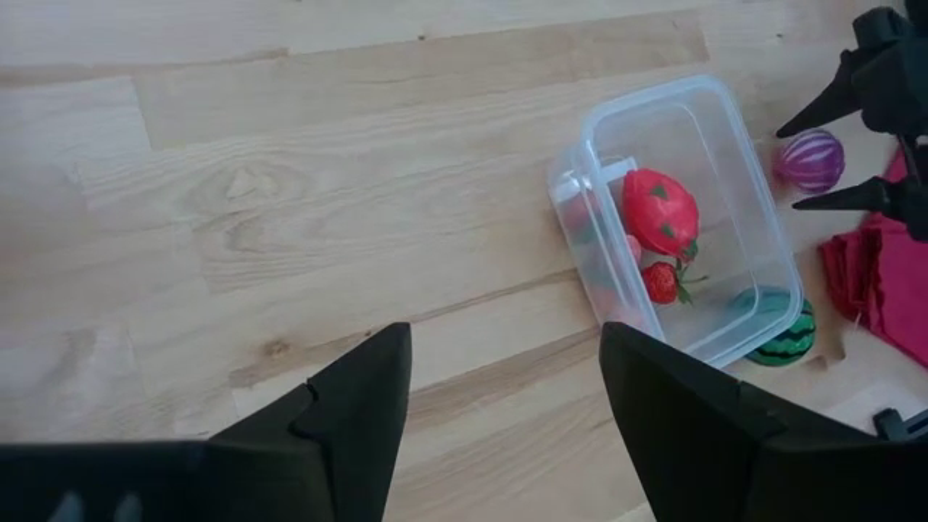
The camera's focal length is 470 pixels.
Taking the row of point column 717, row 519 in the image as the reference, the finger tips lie above it.
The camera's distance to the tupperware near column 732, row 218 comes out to 33 cm.
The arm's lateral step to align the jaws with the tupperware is 18 cm right.
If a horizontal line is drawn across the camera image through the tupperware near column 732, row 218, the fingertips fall below it.
